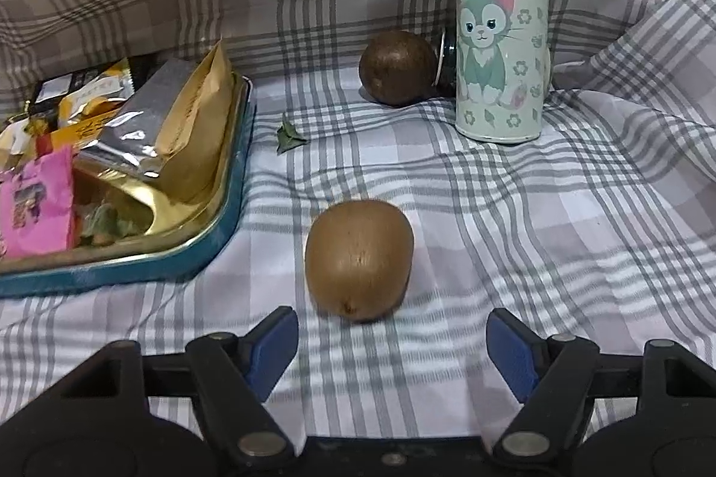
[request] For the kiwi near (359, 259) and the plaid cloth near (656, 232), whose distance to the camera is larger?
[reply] the plaid cloth
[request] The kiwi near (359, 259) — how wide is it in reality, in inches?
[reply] 1.9 in
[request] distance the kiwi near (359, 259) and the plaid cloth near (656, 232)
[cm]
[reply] 18.4 cm
